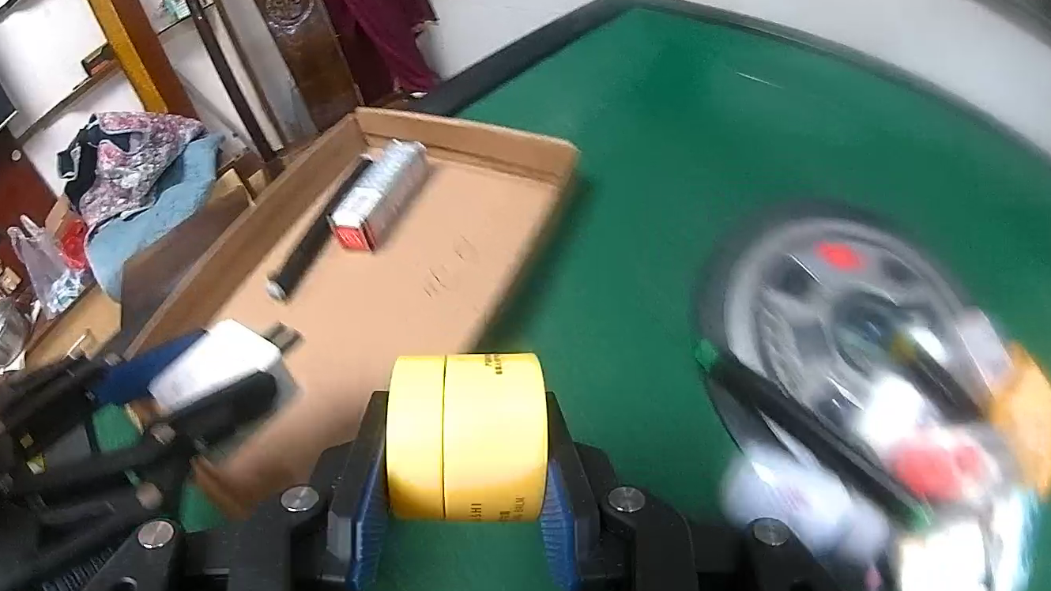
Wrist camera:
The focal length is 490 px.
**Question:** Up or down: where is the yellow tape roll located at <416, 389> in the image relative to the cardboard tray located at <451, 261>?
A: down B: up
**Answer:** A: down

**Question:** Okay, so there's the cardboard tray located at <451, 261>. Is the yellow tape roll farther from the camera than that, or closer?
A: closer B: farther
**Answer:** A: closer

